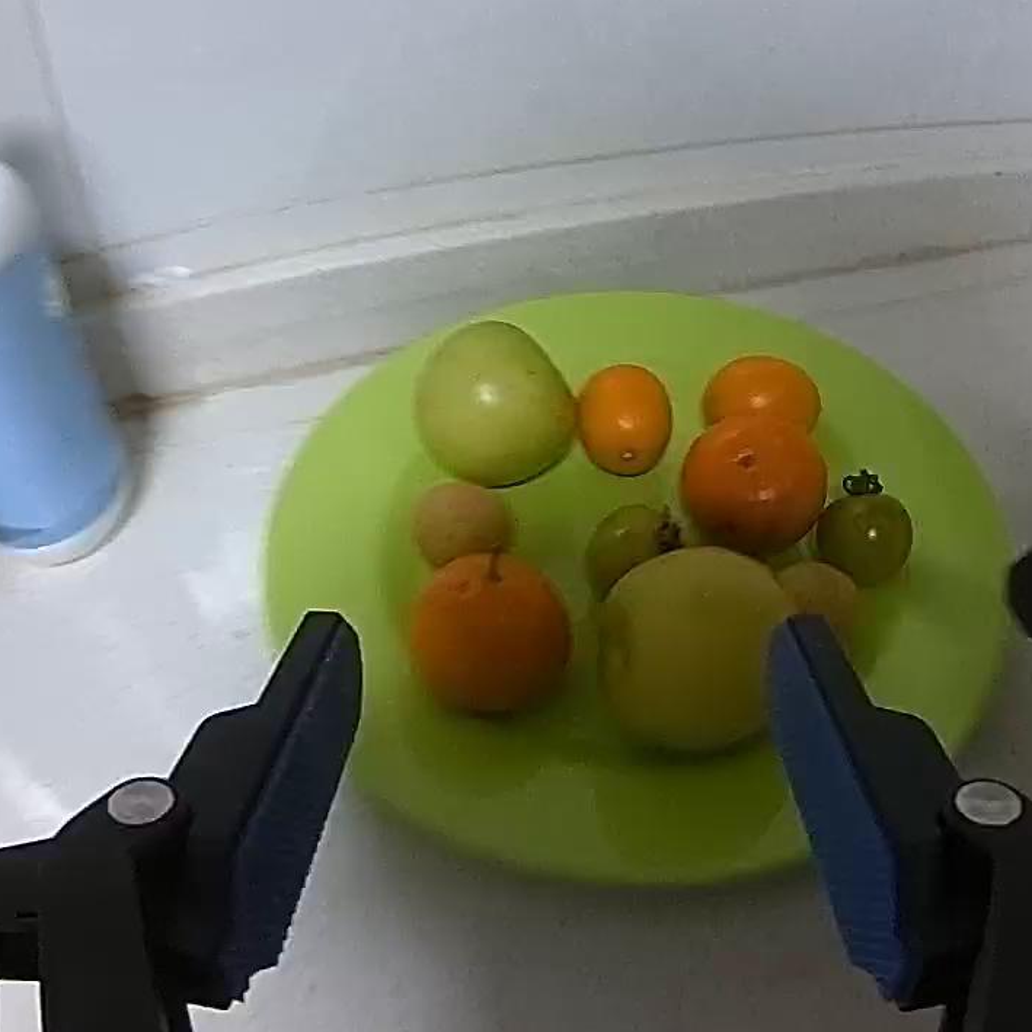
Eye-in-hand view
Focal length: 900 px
greater camera distance (the large yellow-green fruit at (683, 626), the green apple at (488, 403)): The green apple.
true width of the green apple at (488, 403): 2 inches.
Euclidean distance the large yellow-green fruit at (683, 626) to the lime green plate at (553, 791): 2 inches.
